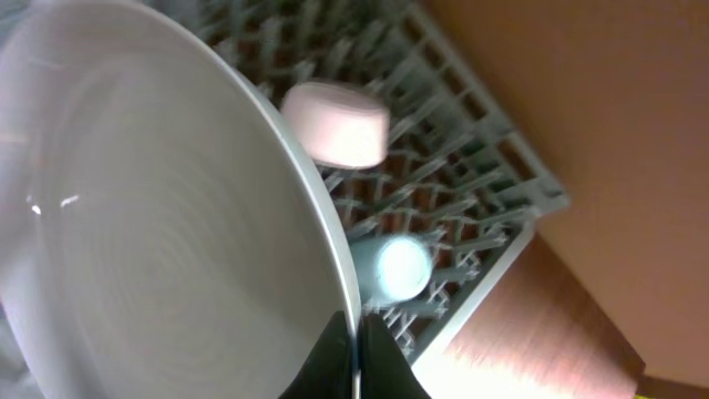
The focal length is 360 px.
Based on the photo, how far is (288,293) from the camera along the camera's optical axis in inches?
4.33

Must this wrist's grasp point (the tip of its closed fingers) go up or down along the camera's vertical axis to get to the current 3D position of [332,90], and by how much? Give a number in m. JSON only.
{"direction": "up", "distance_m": 0.141}

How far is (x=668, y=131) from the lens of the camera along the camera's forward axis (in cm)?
32.6

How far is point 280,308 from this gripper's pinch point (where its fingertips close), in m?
0.029

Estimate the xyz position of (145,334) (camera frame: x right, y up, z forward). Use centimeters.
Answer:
(-7.6, -5.0, 13.2)

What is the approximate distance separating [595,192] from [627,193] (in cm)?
3.1

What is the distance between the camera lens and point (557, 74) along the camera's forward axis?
14.37 inches

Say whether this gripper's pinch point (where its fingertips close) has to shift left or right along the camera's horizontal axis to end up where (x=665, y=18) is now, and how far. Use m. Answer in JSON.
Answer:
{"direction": "right", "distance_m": 0.251}

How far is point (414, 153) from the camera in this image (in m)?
0.464

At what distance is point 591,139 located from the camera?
1.248 feet

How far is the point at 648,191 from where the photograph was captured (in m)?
0.372

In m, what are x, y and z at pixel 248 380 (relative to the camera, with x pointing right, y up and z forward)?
(-0.035, -0.062, 0.122)

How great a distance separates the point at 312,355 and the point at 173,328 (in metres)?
0.084

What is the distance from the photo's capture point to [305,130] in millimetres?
327

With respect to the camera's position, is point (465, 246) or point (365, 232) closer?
point (365, 232)

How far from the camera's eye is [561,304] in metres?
0.516

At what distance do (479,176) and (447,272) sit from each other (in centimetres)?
15.2

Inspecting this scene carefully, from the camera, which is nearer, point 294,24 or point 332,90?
point 332,90

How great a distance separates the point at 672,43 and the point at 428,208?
0.893 feet

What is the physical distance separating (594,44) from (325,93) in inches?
9.94

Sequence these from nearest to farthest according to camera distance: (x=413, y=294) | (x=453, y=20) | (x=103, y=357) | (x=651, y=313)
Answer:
(x=103, y=357), (x=413, y=294), (x=453, y=20), (x=651, y=313)

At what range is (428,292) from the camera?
16.67 inches

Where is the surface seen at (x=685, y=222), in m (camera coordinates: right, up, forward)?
(0.343, -0.025, 0.366)

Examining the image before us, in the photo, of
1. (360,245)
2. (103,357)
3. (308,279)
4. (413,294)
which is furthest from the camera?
(360,245)

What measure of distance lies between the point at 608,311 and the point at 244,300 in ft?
1.946

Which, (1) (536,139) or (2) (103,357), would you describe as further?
(1) (536,139)

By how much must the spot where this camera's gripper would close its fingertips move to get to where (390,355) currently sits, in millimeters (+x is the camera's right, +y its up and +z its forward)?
(8, 5, -26)
